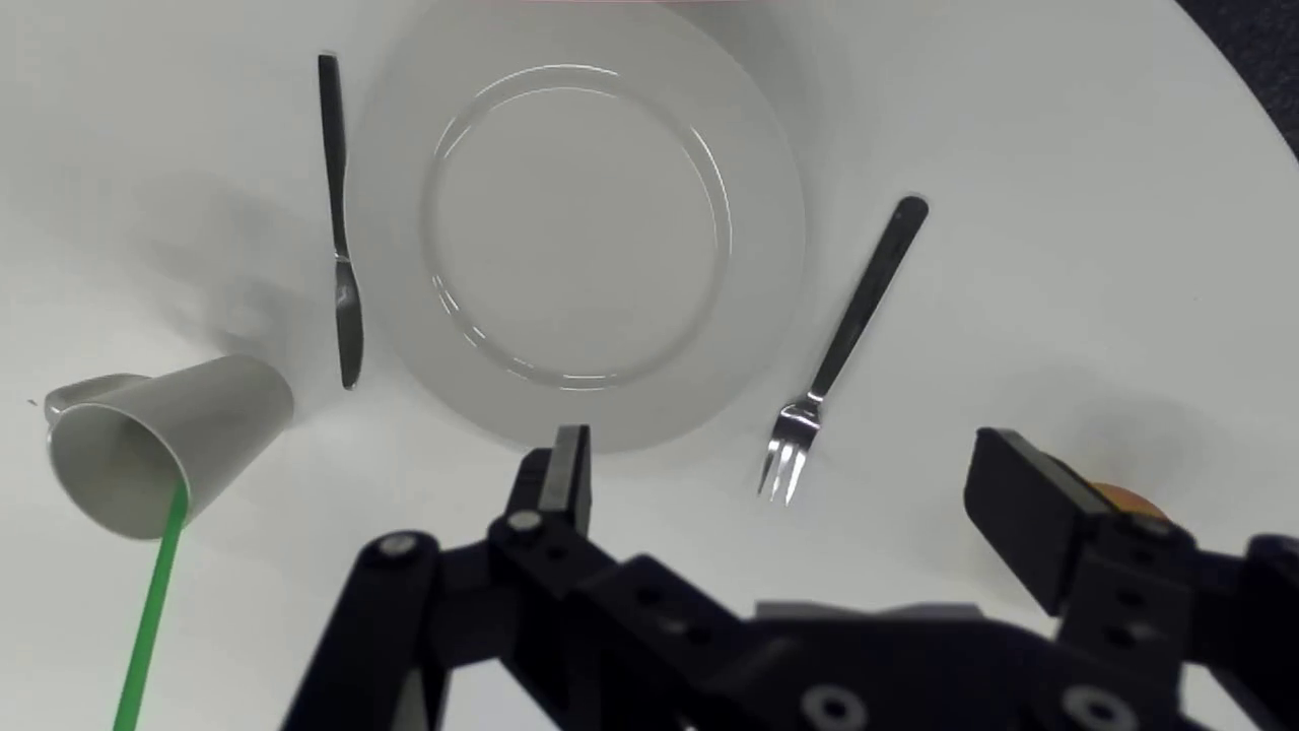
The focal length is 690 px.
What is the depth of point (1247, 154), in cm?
32.8
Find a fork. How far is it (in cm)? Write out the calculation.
Position in the image: (840, 344)
Edges: (770, 487), (908, 196)
Apparent size = sqrt((908 - 770)^2 + (487 - 196)^2) = 322 px
Physical size: about 18.8 cm
Depth = focal length * physical size / apparent size = 690 * 18.8 / 322 = 40.3 cm
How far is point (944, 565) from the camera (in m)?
0.433
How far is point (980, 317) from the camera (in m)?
0.375
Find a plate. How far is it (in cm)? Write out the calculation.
Position in the image: (578, 233)
Edges: (346, 222), (804, 229)
Apparent size = sqrt((804 - 346)^2 + (229 - 222)^2) = 458 px
Physical size: about 25.4 cm
Depth = focal length * physical size / apparent size = 690 * 25.4 / 458 = 38.3 cm
